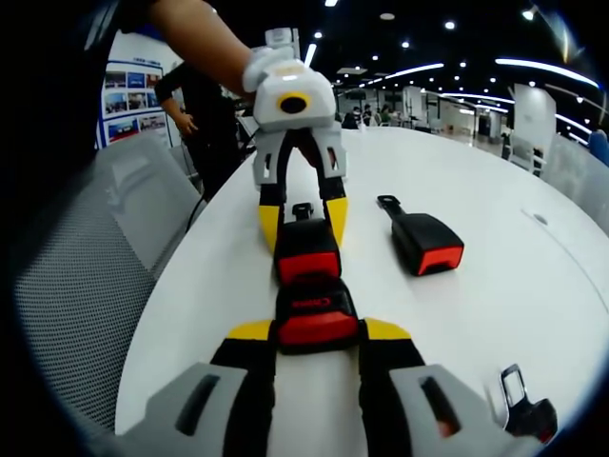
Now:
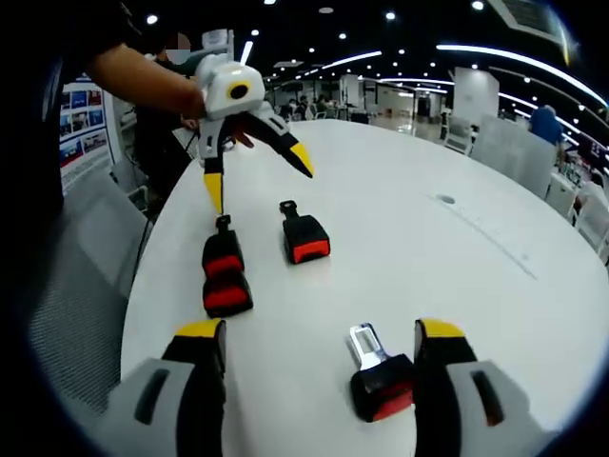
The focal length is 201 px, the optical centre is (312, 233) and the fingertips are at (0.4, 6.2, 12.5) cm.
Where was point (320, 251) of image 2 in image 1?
[448, 262]
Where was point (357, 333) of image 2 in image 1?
[504, 377]
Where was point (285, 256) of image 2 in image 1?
[400, 263]
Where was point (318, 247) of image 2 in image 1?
[449, 255]
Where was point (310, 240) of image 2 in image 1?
[442, 245]
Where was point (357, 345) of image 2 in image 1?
[503, 390]
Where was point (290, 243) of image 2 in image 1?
[417, 245]
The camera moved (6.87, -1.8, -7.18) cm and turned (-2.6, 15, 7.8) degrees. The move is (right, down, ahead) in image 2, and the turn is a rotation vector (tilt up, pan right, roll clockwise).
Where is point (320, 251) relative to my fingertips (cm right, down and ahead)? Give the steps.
Match in image 1: (448, 262)
Lens distortion: too large to triangulate
Depth ~ 23.9 cm
Right of the camera = (x - centre x) * depth / focal length = (320 - 312) * 23.9 / 201 = 1.0 cm
Down from the camera = (y - centre y) * depth / focal length = (251 - 233) * 23.9 / 201 = 2.1 cm
From the fingertips = (right, down, depth) - fingertips = (1.0, 2.1, 23.9) - (0.4, 6.2, 12.5) = (0.6, -4.1, 11.4) cm
Is that point where the fingertips would close? no
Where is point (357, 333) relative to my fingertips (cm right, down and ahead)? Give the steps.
Match in image 1: (504, 377)
Lens distortion: too large to triangulate
Depth ~ 16.0 cm
Right of the camera ~ 4.0 cm
Down from the camera ~ 9.0 cm
From the fingertips = (right, down, depth) - fingertips = (4.0, 9.0, 16.0) - (0.4, 6.2, 12.5) = (3.6, 2.8, 3.5) cm
Is that point where the fingertips would close? no
